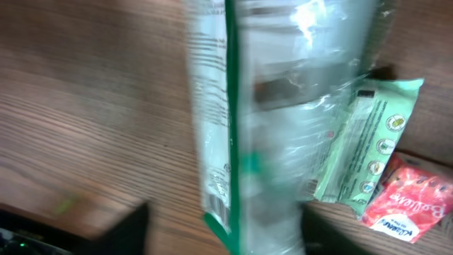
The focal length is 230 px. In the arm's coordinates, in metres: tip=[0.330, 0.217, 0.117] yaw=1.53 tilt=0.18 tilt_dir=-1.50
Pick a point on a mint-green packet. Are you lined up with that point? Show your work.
Mint-green packet: pixel (381, 106)
Going straight down, the gripper lands at: (247, 117)
Error right in the image: about 0.092 m
Error up in the image: about 0.017 m
Image right, in the arm's axes = (cos(yaw), sin(yaw)) = (cos(1.53), sin(1.53)) = (0.041, 0.999)
Image up, in the arm's axes = (-sin(yaw), cos(yaw)) = (-0.999, 0.041)
Move = error right * image right + error up * image up = 0.092 * (0.041, 0.999) + 0.017 * (-0.999, 0.041) = (-0.013, 0.093) m
New position = tip + move = (0.330, 0.217) + (-0.013, 0.093) = (0.317, 0.310) m
Length of the move = sqrt((-0.013)^2 + 0.093^2) = 0.094 m
Lined up (within 0.02 m)? 0.094 >= 0.02, so no
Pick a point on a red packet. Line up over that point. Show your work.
Red packet: pixel (411, 202)
Going straight down, the gripper lands at: (247, 117)
Error right in the image: about 0.134 m
Error up in the image: about -0.060 m
Image right, in the arm's axes = (cos(yaw), sin(yaw)) = (cos(1.53), sin(1.53)) = (0.041, 0.999)
Image up, in the arm's axes = (-sin(yaw), cos(yaw)) = (-0.999, 0.041)
Move = error right * image right + error up * image up = 0.134 * (0.041, 0.999) + (-0.060) * (-0.999, 0.041) = (0.065, 0.131) m
New position = tip + move = (0.330, 0.217) + (0.065, 0.131) = (0.395, 0.348) m
Length of the move = sqrt(0.065^2 + 0.131^2) = 0.146 m
Already lined up (within 0.02 m)? 0.146 >= 0.02, so no
